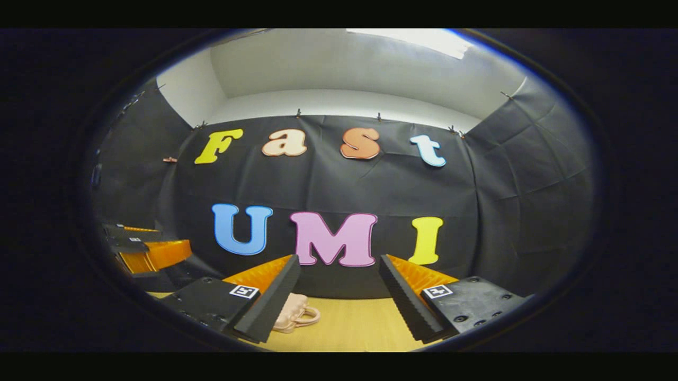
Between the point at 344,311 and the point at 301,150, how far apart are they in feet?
3.17

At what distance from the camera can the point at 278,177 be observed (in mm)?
703

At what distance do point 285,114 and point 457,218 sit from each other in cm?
124.2

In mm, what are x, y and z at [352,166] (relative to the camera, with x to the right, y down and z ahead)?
(60, -191, 716)

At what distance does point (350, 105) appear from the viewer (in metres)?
0.85

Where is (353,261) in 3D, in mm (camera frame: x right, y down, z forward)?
(58, 284, 645)

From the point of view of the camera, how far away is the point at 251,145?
70.1 centimetres

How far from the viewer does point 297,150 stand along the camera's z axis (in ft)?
2.44

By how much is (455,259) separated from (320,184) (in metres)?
0.87

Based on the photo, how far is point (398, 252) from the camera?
25.94 inches

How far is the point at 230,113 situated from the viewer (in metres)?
0.62

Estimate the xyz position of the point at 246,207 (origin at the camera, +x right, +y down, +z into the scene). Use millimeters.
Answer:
(-447, 21, 677)

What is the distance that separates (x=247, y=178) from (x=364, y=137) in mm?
633

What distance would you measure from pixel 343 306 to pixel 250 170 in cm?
91.3

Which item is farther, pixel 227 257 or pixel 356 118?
pixel 356 118

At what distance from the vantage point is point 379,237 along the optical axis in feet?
2.18

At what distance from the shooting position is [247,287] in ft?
0.23

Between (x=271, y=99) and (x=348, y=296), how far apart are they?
1405mm

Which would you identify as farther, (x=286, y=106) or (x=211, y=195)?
(x=286, y=106)

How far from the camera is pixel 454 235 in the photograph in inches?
26.63
